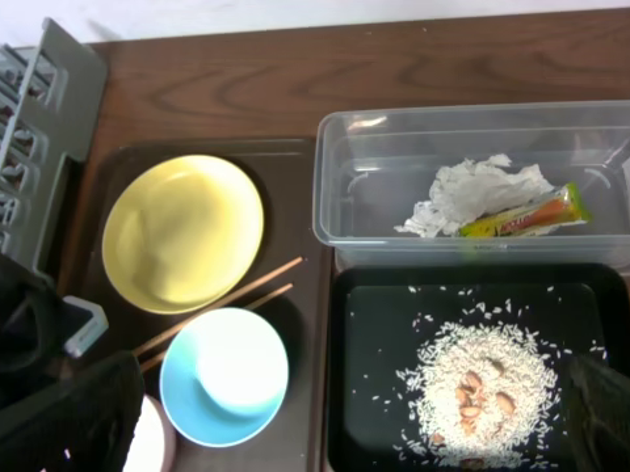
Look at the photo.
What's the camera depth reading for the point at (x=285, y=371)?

0.415 metres

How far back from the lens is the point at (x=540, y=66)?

0.496 metres

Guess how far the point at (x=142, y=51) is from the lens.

0.620 metres

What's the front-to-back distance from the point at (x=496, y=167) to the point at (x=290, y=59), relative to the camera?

0.132 metres

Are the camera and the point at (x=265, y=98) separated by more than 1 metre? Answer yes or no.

No

